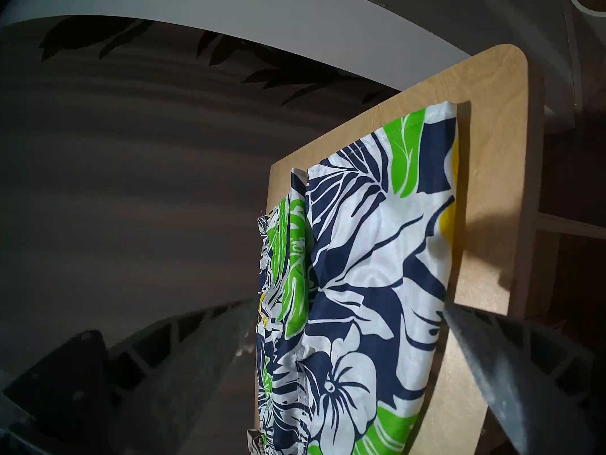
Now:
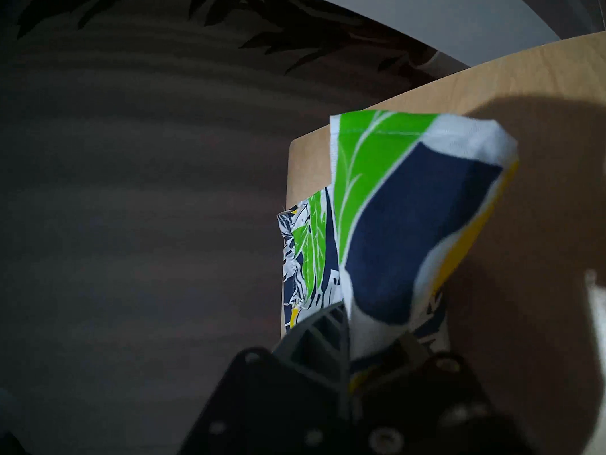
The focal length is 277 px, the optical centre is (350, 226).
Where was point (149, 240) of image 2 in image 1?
[157, 247]
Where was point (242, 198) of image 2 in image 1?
[240, 213]
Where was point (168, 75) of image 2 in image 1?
[179, 105]
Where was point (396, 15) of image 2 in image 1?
[354, 63]
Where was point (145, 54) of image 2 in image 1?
[159, 86]
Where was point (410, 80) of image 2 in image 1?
hidden
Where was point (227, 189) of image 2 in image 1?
[227, 205]
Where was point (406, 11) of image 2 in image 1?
[361, 59]
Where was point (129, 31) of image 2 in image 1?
[145, 64]
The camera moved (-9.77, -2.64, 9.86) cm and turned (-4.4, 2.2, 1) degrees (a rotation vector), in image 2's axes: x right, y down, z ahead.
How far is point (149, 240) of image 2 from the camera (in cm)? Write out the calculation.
In image 1: (157, 247)
Lens distortion: too large to triangulate
Depth by eye ≈ 82.7 cm
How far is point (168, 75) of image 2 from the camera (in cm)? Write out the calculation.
In image 1: (179, 105)
Lens distortion: too large to triangulate
Depth by eye ≈ 80.0 cm
